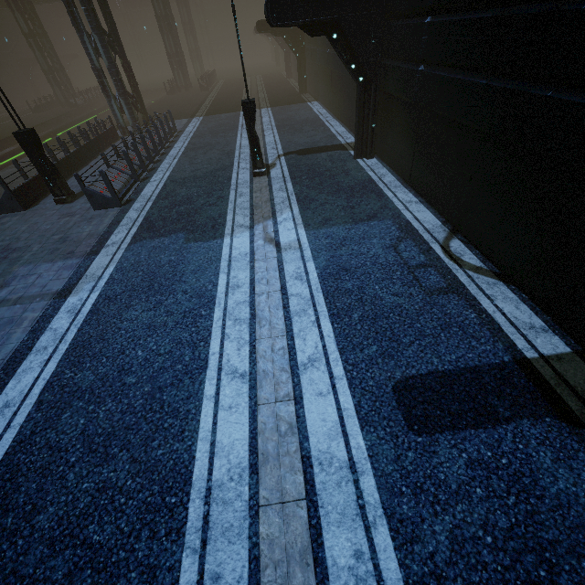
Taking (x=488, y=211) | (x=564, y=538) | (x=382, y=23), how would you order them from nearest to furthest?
(x=564, y=538), (x=488, y=211), (x=382, y=23)

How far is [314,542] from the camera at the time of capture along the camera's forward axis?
124 inches

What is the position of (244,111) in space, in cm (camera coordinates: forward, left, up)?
(990, 162, 614)

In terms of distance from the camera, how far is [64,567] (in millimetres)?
3178

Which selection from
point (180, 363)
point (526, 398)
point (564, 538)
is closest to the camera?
point (564, 538)

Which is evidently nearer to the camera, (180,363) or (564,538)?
(564,538)

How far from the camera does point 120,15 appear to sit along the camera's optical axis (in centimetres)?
5625

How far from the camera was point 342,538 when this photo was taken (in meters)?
3.13

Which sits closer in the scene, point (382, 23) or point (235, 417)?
point (235, 417)

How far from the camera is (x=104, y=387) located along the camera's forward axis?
15.9ft

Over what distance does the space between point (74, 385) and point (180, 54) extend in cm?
4223

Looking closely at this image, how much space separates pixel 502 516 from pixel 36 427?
6.28m

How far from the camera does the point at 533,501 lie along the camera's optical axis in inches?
126

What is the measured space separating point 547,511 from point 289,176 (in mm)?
10801

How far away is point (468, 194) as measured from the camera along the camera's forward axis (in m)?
6.64

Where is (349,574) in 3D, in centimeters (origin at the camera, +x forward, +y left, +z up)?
(292, -57, -282)

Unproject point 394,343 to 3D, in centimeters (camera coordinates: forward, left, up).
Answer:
(495, -172, -86)

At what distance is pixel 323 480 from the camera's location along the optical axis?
3.57 m

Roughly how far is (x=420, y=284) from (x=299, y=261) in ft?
8.82

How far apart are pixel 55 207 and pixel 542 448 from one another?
15120 mm

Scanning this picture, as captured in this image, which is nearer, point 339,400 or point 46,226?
point 339,400

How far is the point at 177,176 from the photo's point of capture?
1231 cm

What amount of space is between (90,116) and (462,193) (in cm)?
4018
